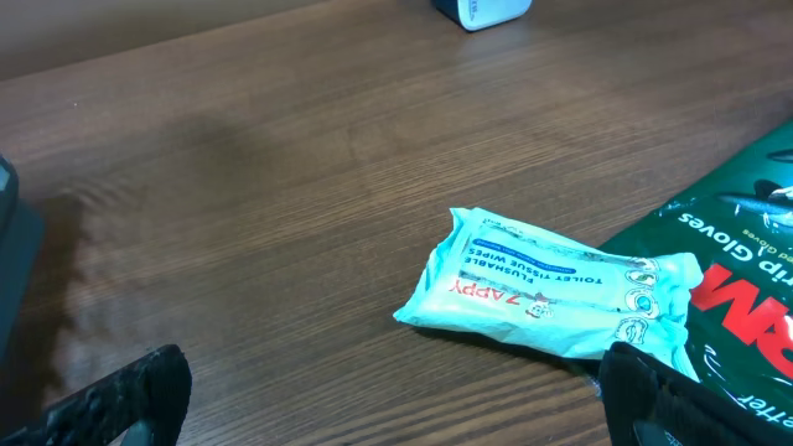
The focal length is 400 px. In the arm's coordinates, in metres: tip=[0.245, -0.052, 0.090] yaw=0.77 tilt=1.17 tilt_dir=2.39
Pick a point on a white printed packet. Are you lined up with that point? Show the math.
White printed packet: at (518, 285)
Going straight down, the gripper lands: below the image
Gap right in the image ~ 0.049 m
Gap up in the image ~ 0.062 m
Image right, in the arm's axes = (cos(yaw), sin(yaw)) = (cos(0.77), sin(0.77)) = (0.718, 0.696)
Image up, in the arm's axes = (-sin(yaw), cos(yaw)) = (-0.696, 0.718)
Move = gap right * image right + gap up * image up = 0.049 * (0.718, 0.696) + 0.062 * (-0.696, 0.718) = (-0.008, 0.079) m
New position = tip + move = (0.245, -0.052) + (-0.008, 0.079) = (0.237, 0.027) m
Distance to move = sqrt((-0.008)**2 + 0.079**2) = 0.079 m
Lined up (within 0.02 m)? 0.079 >= 0.02, so no
